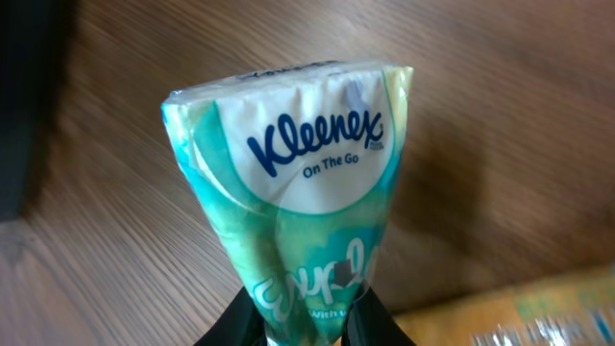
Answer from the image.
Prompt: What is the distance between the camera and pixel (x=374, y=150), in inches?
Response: 2.6

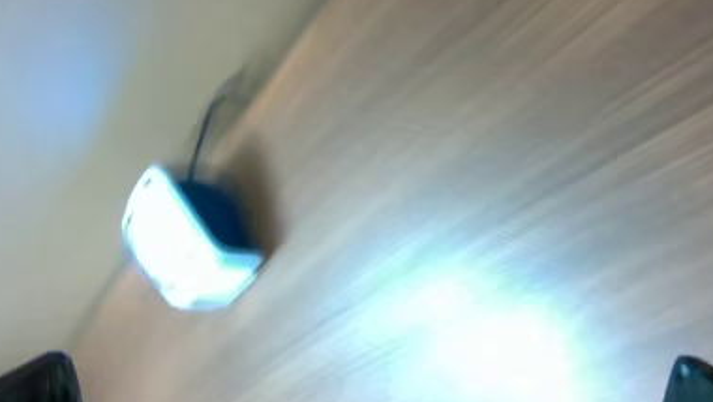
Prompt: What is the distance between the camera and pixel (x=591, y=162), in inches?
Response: 13.1

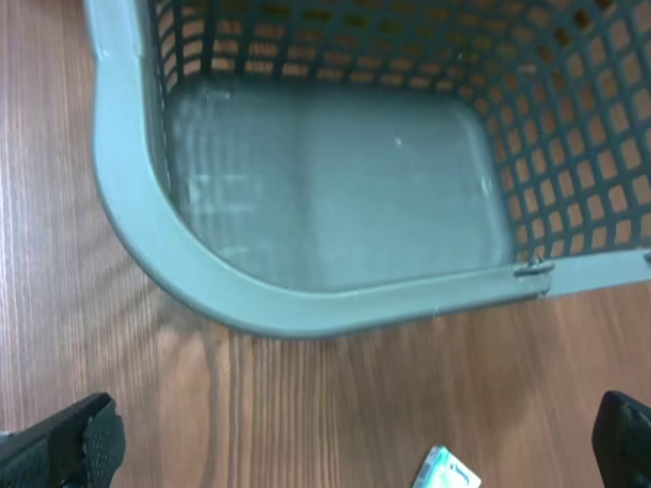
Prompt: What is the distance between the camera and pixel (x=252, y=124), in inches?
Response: 18.0

